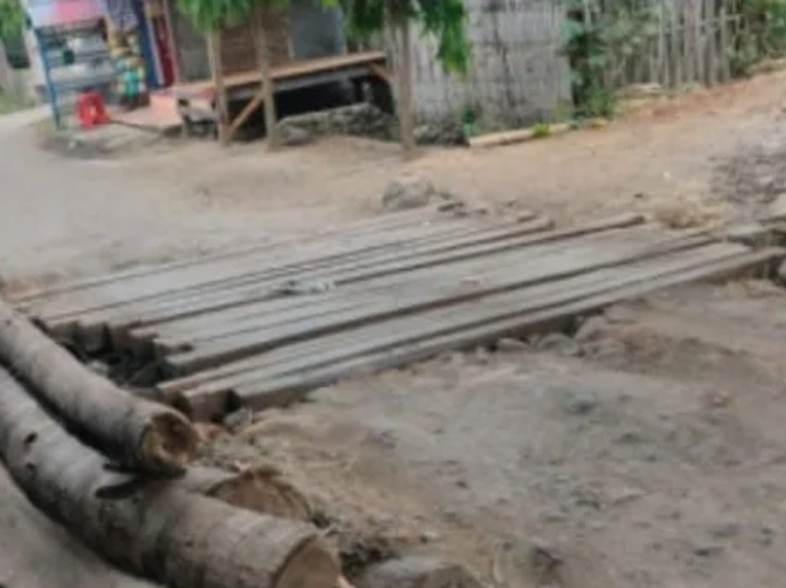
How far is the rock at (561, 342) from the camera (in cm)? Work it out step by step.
Edges: (538, 340), (581, 349)
True span ~ 17.6 cm
Span in pixels = sqrt((581 - 538)**2 + (349 - 340)**2) = 44 px
Focal length ~ 1330 px
Distance from the camera = focal length * true span / span in pixels = 1330 * 17.6 / 44 = 532.0 cm
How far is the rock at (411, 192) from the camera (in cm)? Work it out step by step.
Edges: (381, 195), (434, 188)
True span ~ 36.3 cm
Span in pixels = sqrt((434 - 381)**2 + (195 - 188)**2) = 53 px
Distance from the camera = focal length * true span / span in pixels = 1330 * 36.3 / 53 = 910.9 cm
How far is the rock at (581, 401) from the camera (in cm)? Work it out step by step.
Edges: (560, 401), (599, 404)
True span ~ 13.5 cm
Span in pixels = sqrt((599 - 560)**2 + (404 - 401)**2) = 39 px
Distance from the camera = focal length * true span / span in pixels = 1330 * 13.5 / 39 = 460.4 cm
